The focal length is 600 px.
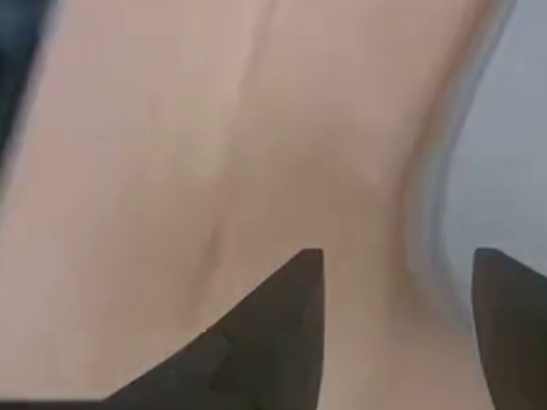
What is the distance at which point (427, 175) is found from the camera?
15.7 cm

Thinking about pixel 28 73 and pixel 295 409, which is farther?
pixel 28 73

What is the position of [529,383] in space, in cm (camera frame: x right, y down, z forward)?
(3.5, 2.4, 7.8)

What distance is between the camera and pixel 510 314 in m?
0.083

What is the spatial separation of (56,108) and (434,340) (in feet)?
0.386

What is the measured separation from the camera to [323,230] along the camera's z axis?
0.161 metres

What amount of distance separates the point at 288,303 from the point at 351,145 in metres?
0.086

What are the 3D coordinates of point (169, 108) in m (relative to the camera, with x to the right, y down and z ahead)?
(-0.027, -0.026, 0.161)

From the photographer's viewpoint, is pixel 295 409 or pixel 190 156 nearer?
pixel 295 409

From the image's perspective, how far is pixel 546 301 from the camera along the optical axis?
7.8 centimetres

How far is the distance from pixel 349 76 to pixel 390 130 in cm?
1.8

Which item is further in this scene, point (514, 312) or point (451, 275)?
point (451, 275)

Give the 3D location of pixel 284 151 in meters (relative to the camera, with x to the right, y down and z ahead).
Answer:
(0.004, -0.015, 0.160)

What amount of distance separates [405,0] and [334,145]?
44 mm

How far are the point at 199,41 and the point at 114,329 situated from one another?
78mm

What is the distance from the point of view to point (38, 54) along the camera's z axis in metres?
0.161

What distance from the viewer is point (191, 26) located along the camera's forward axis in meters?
0.160

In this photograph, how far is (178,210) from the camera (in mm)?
161

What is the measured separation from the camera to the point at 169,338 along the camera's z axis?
162mm

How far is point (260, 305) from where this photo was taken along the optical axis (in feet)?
0.265
